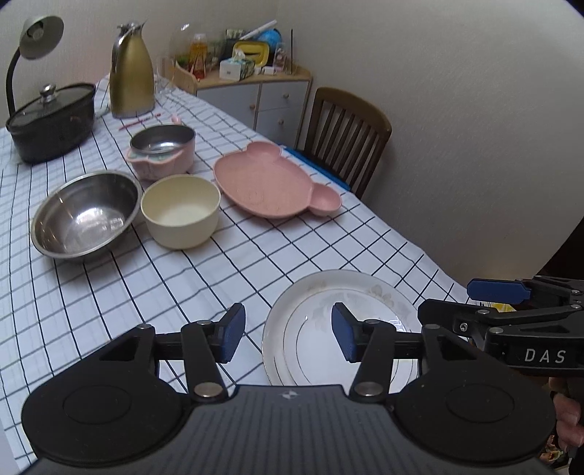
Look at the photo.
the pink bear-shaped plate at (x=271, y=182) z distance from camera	0.484 meters.
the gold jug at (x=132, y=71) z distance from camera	0.529 meters.
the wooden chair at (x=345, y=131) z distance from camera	1.085 meters.
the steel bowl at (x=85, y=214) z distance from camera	0.349 meters.
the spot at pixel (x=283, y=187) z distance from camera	0.478 meters.
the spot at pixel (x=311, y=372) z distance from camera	0.269 meters.
